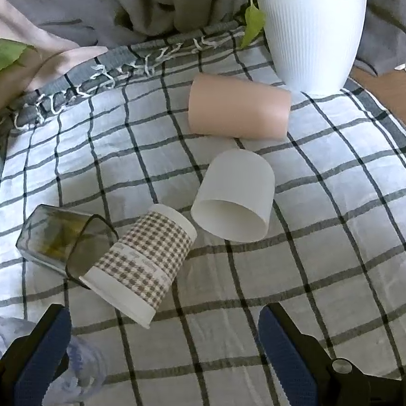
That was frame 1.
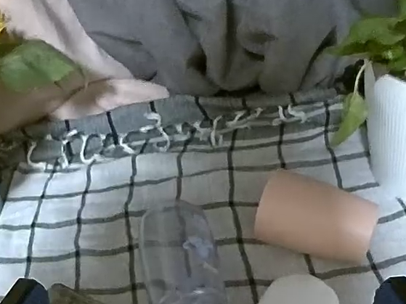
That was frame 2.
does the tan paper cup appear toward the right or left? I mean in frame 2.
right
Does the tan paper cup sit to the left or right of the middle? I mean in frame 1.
left
